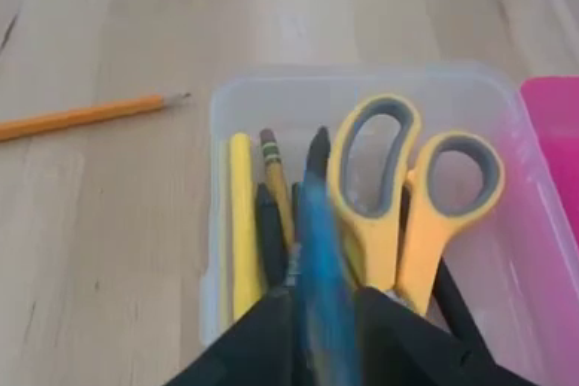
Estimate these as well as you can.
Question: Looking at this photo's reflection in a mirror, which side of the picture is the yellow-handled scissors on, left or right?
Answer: left

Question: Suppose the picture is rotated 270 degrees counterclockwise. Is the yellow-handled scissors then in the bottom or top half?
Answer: bottom

